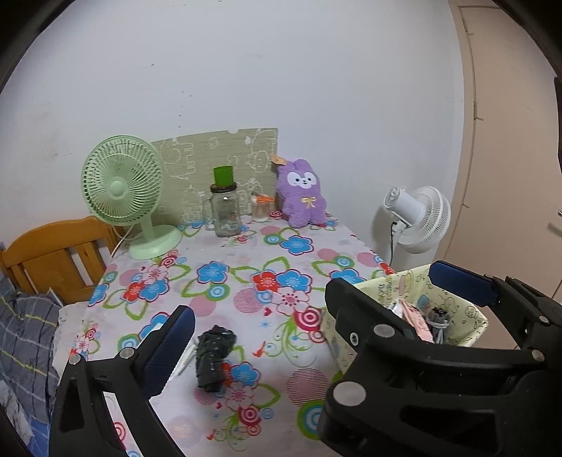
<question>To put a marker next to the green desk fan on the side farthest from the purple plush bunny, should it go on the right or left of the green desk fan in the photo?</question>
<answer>left</answer>
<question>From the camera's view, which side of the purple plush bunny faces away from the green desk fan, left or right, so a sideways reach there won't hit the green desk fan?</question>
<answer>right</answer>
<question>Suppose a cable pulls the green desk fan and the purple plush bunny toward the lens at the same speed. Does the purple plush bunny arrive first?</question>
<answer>no</answer>
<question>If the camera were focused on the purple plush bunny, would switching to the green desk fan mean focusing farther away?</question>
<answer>no</answer>
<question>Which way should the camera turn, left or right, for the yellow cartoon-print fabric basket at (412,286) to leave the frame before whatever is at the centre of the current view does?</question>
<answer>left</answer>
